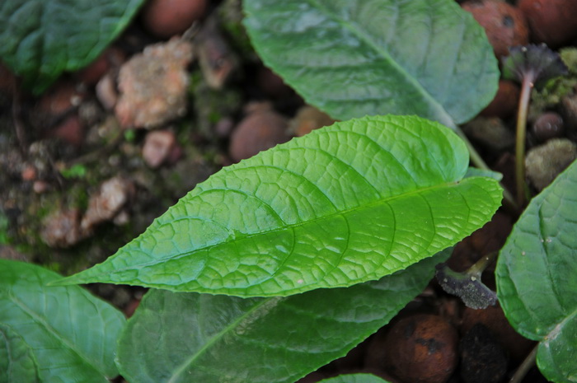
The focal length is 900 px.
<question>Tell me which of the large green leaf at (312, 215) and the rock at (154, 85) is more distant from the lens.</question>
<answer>rock</answer>
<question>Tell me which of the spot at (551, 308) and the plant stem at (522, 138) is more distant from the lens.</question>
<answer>plant stem at (522, 138)</answer>
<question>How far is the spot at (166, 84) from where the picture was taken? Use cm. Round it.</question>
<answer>24</answer>
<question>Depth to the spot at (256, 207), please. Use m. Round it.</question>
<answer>0.18</answer>
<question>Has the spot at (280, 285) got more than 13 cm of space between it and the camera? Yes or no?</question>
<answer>Yes</answer>
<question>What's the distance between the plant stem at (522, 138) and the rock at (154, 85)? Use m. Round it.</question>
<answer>0.10</answer>
